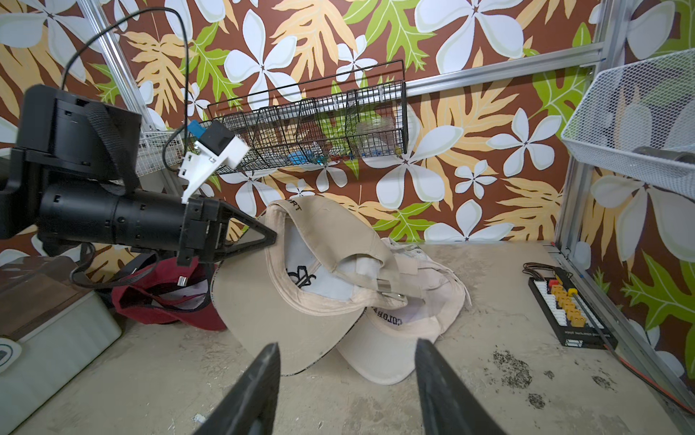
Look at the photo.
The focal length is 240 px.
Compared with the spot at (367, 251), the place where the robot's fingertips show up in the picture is lower.
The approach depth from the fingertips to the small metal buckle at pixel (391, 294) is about 195 mm.
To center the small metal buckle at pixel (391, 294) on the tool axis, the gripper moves 60 mm to the right and 152 mm down.
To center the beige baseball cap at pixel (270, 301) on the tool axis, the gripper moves 101 mm to the left and 148 mm down.
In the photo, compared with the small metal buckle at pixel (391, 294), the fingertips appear lower.
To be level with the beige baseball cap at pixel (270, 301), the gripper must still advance 177 mm.
